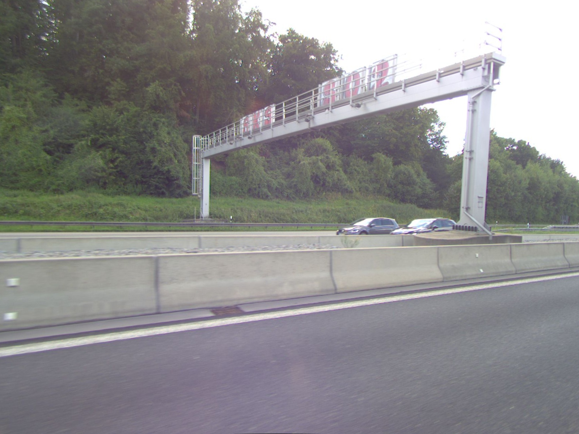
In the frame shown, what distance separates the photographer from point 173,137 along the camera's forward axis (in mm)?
43969

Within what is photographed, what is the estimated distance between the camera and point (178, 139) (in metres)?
44.9

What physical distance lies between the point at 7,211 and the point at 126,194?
27.0m

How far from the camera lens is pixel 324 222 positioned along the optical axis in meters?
41.2

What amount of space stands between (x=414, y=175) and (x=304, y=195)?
27.7m

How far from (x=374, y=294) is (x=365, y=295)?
0.21 m

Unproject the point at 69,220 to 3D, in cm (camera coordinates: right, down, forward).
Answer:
(-1669, 22, 2658)

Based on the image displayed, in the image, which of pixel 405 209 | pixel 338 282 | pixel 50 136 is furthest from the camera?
pixel 405 209

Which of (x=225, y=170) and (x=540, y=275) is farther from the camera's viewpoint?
(x=225, y=170)

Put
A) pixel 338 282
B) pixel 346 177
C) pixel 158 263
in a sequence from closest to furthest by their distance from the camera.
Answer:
1. pixel 158 263
2. pixel 338 282
3. pixel 346 177

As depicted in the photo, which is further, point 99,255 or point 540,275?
point 540,275

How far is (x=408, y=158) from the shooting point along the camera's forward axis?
2994 inches

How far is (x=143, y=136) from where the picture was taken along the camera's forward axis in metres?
43.2

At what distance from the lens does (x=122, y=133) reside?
4081 cm

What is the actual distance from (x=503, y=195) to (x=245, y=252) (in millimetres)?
79446

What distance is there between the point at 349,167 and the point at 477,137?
51959 mm

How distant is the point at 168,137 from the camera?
140ft

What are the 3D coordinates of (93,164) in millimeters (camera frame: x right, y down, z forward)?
(-21630, -5521, 38707)

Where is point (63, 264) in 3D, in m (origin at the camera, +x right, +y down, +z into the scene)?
(-3.19, 0.65, 4.94)

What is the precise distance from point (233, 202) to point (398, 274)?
34831 millimetres

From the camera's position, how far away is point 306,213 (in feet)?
146

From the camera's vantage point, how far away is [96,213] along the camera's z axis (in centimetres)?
3046

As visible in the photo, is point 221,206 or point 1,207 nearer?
point 1,207
